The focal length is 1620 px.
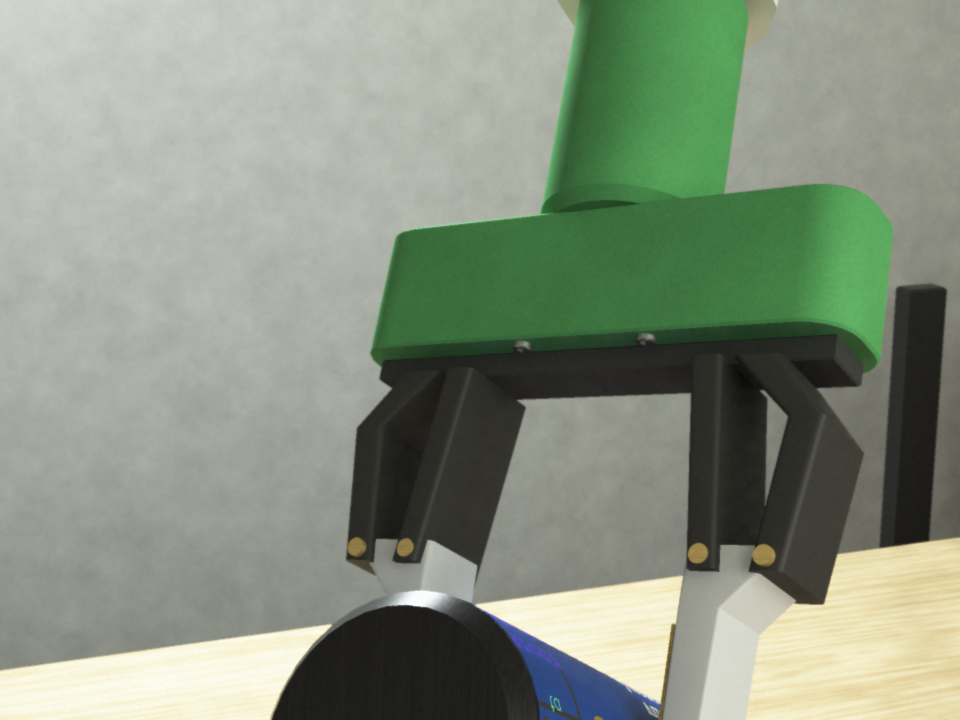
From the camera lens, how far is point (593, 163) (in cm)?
39.8

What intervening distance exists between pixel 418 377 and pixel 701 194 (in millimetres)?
84

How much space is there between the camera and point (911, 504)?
2745 millimetres

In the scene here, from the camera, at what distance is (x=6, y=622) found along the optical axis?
2775 millimetres

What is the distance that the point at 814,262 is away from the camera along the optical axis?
1.185ft

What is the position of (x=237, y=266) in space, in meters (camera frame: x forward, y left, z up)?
(2.768, 0.413, 0.159)

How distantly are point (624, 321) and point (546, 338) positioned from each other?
22 millimetres

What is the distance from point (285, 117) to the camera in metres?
2.737

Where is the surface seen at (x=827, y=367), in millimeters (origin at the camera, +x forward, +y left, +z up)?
(363, -78, -2)

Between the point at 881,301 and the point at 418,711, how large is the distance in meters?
0.143

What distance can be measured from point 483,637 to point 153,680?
2.470ft

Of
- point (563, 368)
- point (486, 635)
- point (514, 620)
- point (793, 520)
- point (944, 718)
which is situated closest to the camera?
point (486, 635)

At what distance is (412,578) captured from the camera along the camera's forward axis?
39.1 cm

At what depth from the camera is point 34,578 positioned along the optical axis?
9.102ft

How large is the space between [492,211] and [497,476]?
98.57 inches

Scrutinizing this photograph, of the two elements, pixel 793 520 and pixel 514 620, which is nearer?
pixel 793 520

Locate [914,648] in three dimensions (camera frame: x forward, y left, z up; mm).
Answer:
(1071, -286, -190)

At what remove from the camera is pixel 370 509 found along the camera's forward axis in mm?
404

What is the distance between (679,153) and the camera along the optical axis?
1.304ft

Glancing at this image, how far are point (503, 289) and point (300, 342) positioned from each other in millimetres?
2453

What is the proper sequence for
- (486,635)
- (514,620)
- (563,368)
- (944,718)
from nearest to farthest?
(486,635), (563,368), (944,718), (514,620)

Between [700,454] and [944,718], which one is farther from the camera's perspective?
[944,718]

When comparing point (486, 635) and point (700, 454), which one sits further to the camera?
point (700, 454)
